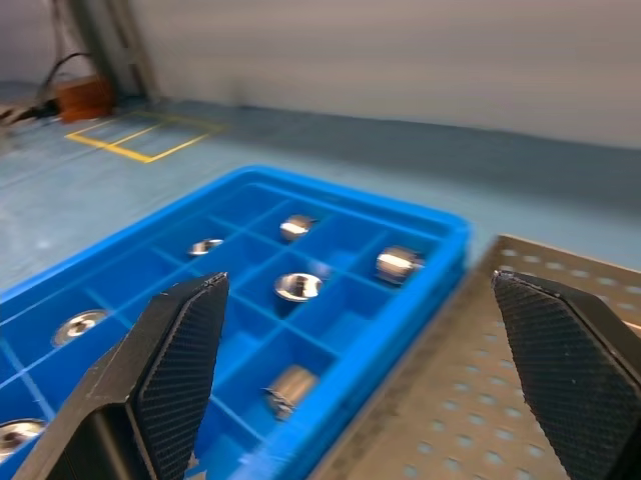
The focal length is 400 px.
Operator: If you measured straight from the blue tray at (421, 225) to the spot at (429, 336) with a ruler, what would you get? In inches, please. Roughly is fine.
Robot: Approx. 3 inches.
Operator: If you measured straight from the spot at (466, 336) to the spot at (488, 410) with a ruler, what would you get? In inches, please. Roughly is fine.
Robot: Approx. 2 inches.
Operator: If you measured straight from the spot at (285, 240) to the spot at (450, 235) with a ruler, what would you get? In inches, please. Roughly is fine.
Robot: Approx. 6 inches.
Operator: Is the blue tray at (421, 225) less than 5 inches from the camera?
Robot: Nope.
